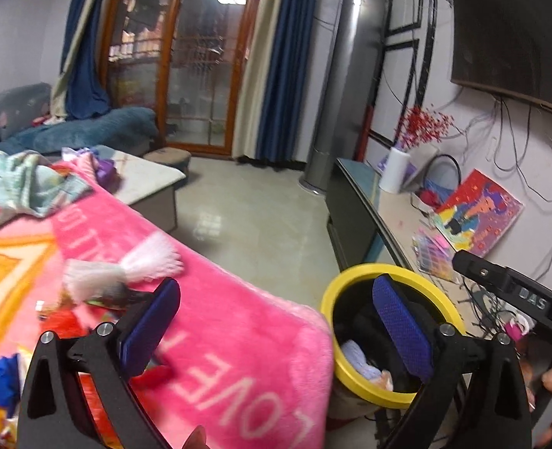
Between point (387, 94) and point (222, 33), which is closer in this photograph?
point (387, 94)

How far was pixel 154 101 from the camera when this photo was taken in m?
1.990

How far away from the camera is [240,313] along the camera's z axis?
0.237 metres

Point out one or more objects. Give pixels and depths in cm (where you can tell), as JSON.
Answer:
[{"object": "pink blanket", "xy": [235, 337], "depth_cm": 21.2}, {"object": "blue scrap", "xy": [0, 375]}, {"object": "white foam net", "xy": [358, 360]}, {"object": "yellow-rimmed bin", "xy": [330, 302], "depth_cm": 33.2}, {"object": "blue sofa", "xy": [93, 136], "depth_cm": 115.3}]

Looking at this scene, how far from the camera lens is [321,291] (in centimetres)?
103.1

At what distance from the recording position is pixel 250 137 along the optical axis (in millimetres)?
1946

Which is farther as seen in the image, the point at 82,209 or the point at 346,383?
the point at 82,209

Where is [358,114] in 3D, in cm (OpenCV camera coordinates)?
(64.0, -84.3, 161.0)

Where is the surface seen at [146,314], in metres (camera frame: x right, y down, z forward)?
(-0.049, 0.034, 0.075)

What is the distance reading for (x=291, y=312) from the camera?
251 mm

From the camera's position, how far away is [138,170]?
79.8cm

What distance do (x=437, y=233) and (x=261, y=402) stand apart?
0.844m

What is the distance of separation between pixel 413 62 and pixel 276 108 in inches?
44.60

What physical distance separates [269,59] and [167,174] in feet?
4.518

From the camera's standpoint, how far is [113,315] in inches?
6.68

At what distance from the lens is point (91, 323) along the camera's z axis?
0.176m

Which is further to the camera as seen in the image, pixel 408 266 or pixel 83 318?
pixel 408 266

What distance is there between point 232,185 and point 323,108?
915mm
